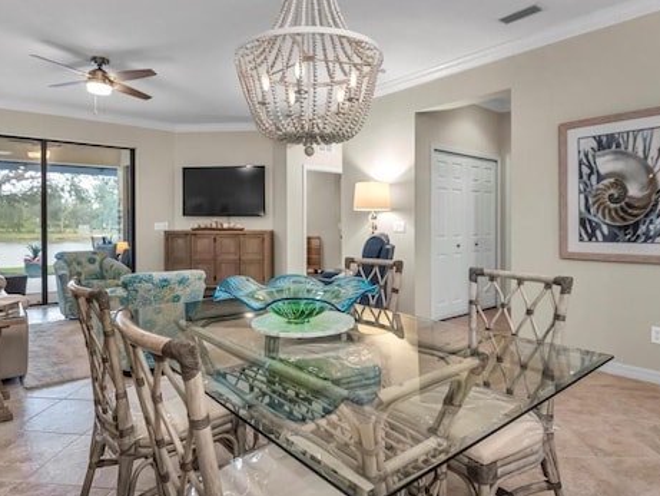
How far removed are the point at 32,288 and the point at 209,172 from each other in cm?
292

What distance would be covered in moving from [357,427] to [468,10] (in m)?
3.12

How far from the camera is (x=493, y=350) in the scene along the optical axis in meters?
1.95

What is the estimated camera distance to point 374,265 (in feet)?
9.73

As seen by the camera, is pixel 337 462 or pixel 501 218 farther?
pixel 501 218

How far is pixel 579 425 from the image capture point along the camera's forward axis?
2.58 meters

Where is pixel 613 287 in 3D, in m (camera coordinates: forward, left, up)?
(3.39, -2.10, -0.29)

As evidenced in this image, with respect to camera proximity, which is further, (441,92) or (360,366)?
(441,92)

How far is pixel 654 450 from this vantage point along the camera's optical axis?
7.52ft

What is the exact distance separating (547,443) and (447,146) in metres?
3.99

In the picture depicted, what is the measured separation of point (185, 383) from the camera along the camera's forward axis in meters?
0.84

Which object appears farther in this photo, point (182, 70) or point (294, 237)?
point (294, 237)

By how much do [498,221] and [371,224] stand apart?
2080 millimetres

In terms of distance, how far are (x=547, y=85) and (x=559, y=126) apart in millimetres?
366

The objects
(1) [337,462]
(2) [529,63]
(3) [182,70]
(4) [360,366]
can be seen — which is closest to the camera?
(1) [337,462]

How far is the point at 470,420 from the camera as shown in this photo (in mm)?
1294

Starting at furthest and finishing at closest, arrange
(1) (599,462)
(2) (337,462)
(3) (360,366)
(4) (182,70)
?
(4) (182,70) > (1) (599,462) > (3) (360,366) > (2) (337,462)

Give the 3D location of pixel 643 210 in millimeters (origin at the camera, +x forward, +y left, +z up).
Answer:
(3193, -2193, 269)

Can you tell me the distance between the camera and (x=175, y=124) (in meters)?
6.70

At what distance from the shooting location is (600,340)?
11.4ft

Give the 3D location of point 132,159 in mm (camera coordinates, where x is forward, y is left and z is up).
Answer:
(6495, 2949, 1314)

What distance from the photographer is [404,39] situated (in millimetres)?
3697

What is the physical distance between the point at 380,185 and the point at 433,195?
2.13ft
